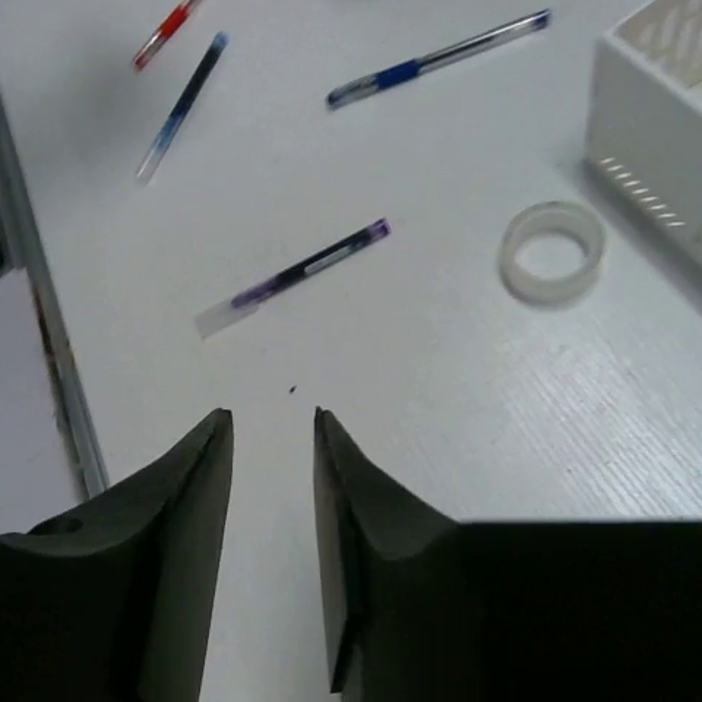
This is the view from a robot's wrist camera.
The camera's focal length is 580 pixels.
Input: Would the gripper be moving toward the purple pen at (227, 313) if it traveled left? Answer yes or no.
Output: Yes.
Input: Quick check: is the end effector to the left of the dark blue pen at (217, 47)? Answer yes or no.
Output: No.
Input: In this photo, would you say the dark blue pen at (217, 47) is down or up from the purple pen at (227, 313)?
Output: Up.
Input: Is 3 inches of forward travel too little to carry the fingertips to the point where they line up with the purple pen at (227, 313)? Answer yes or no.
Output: Yes.
